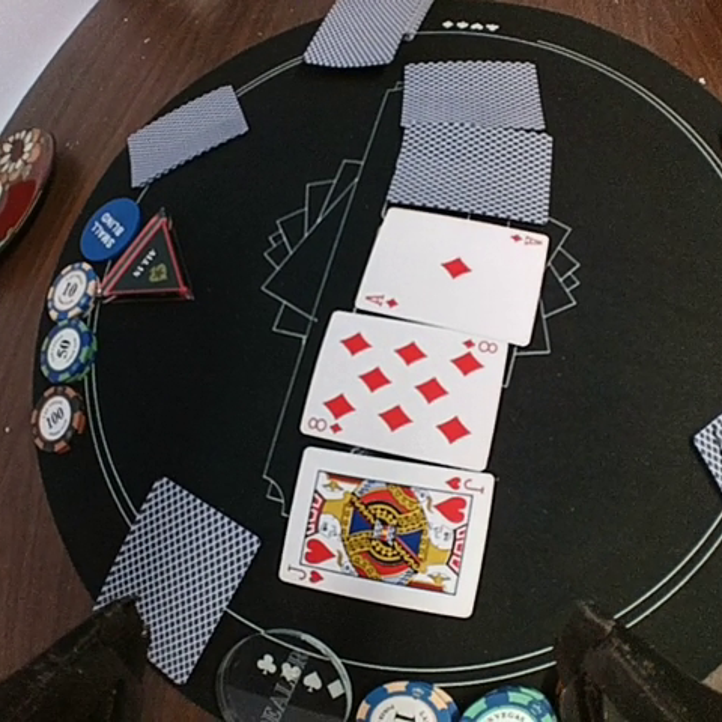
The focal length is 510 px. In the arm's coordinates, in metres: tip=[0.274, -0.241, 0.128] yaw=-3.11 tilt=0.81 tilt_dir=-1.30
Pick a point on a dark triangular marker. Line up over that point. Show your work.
Dark triangular marker: at (149, 269)
Where the gripper would land: (414, 595)
Gap right in the image ≈ -0.146 m
Gap up in the image ≈ 0.170 m
Image right, in the arm's axes = (cos(yaw), sin(yaw)) = (cos(-3.11), sin(-3.11)) = (-1.000, -0.032)
Image up, in the arm's axes = (-sin(yaw), cos(yaw)) = (0.032, -1.000)
Move = gap right * image right + gap up * image up = -0.146 * (-1.000, -0.032) + 0.170 * (0.032, -1.000) = (0.151, -0.165) m
New position = tip + move = (0.274, -0.241) + (0.151, -0.165) = (0.425, -0.406) m
Length of the move = sqrt(0.151^2 + (-0.165)^2) = 0.224 m
Lined up already (within 0.02 m)? 0.224 >= 0.02, so no
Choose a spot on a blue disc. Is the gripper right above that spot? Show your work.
Blue disc: at (110, 232)
Where the gripper would land: (414, 595)
Gap right in the image ≈ -0.187 m
Gap up in the image ≈ 0.206 m
Image right, in the arm's axes = (cos(yaw), sin(yaw)) = (cos(-3.11), sin(-3.11)) = (-1.000, -0.032)
Image up, in the arm's axes = (-sin(yaw), cos(yaw)) = (0.032, -1.000)
Move = gap right * image right + gap up * image up = -0.187 * (-1.000, -0.032) + 0.206 * (0.032, -1.000) = (0.194, -0.200) m
New position = tip + move = (0.274, -0.241) + (0.194, -0.200) = (0.468, -0.441) m
Length of the move = sqrt(0.194^2 + (-0.200)^2) = 0.279 m
Lined up (within 0.02 m)? 0.279 >= 0.02, so no
